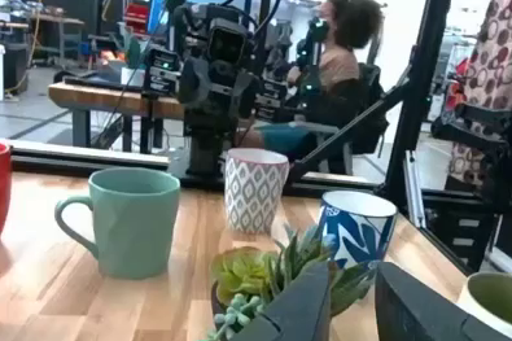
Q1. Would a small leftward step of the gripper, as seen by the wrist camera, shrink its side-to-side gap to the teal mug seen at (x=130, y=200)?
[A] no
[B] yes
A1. B

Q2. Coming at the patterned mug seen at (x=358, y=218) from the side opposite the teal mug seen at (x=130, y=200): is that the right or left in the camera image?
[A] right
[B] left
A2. A

